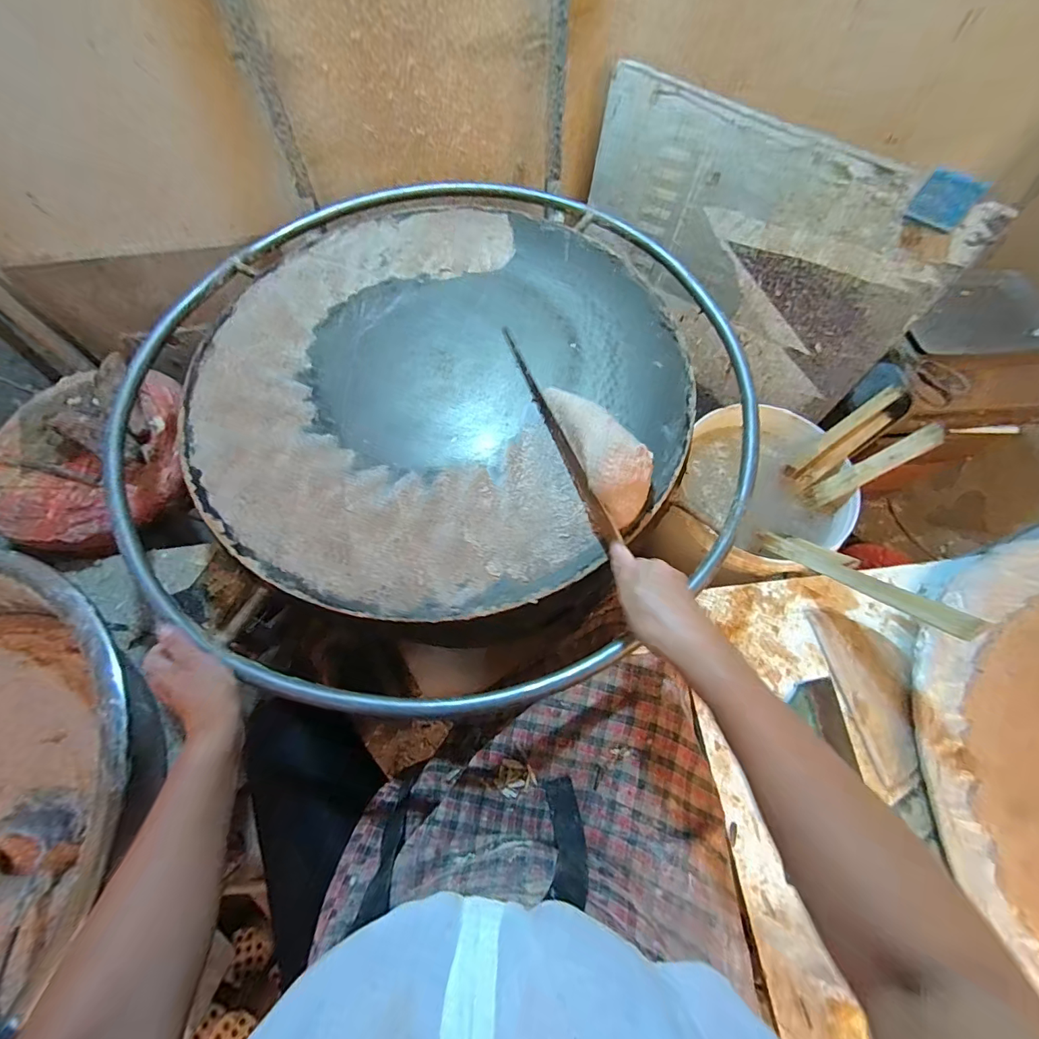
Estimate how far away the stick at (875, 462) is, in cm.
68.6
